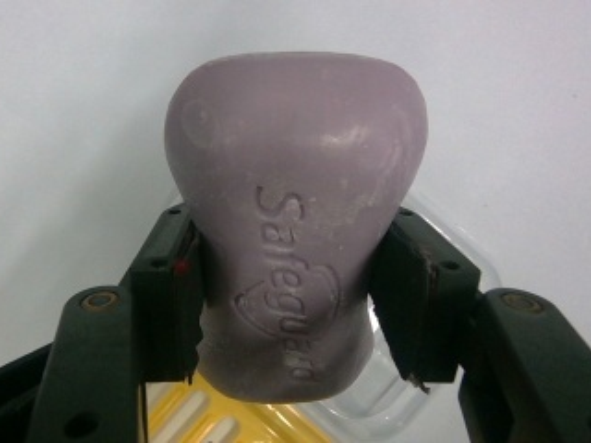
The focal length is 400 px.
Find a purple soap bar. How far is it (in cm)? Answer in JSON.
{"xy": [296, 126], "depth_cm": 7.3}
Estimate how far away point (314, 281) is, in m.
0.08
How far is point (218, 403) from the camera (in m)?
0.18
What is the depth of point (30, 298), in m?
0.19
